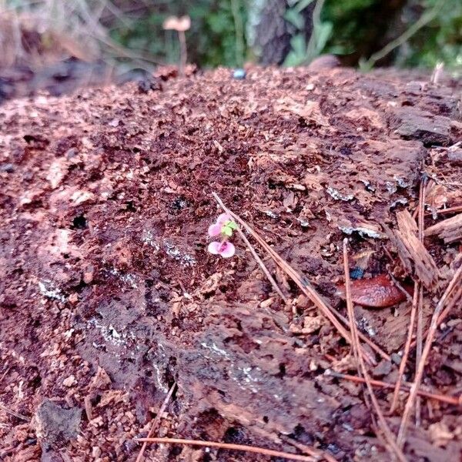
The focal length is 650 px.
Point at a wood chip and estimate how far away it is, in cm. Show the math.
Pixel: (414, 251)
Opposite edges: (396, 214), (433, 289)
Apparent size = sqrt((433 - 396)^2 + (289 - 214)^2) = 84 px
Physical size ≈ 3.2 cm
Distance from the camera = focal length * physical size / apparent size = 650 * 3.2 / 84 = 24.8 cm
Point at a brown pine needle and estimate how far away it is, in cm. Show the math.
Pixel: (421, 287)
Opposite edges: (416, 426), (423, 176)
Apparent size = sqrt((423 - 416)^2 + (426 - 176)^2) = 250 px
Physical size ≈ 9.5 cm
Distance from the camera = focal length * physical size / apparent size = 650 * 9.5 / 250 = 24.7 cm
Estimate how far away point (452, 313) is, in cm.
23.5
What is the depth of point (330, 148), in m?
0.289
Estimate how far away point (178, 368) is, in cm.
24.8
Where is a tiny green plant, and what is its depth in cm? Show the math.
Pixel: (225, 234)
Opposite edges: (221, 256), (224, 213)
Apparent size = sqrt((224 - 221)^2 + (256 - 213)^2) = 43 px
Physical size ≈ 1.8 cm
Distance from the camera = focal length * physical size / apparent size = 650 * 1.8 / 43 = 27.2 cm
